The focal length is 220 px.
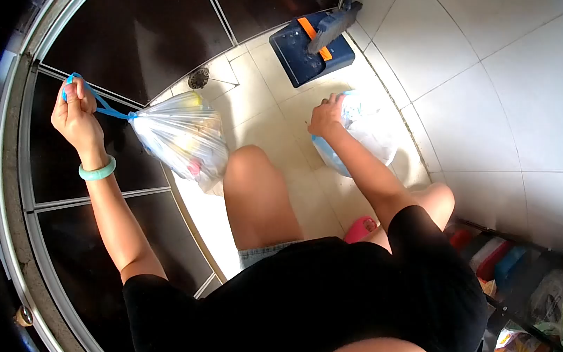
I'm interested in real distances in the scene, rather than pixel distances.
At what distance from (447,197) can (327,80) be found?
24.59 inches

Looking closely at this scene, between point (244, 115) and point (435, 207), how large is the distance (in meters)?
0.74

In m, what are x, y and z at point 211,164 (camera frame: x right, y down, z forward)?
(-0.194, -0.031, 0.566)

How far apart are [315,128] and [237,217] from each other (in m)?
0.29

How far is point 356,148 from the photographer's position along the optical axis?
1.417 ft

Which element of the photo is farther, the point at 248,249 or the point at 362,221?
the point at 362,221

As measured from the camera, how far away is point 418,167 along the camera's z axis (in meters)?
0.78

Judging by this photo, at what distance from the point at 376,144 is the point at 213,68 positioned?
757mm

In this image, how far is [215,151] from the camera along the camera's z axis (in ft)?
1.85

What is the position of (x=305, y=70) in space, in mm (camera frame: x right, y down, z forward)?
(90, -429, 794)

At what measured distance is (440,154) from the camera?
64.9 centimetres

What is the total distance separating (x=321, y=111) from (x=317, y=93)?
0.33m

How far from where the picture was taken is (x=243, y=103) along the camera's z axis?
2.718 ft

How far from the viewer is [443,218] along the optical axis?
0.44 metres

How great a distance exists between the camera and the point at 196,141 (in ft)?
1.56

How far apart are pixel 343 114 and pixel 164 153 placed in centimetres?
53.0

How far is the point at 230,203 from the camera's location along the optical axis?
1.622 ft

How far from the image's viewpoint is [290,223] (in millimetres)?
541

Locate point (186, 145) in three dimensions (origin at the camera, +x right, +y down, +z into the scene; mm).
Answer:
(-217, -68, 451)
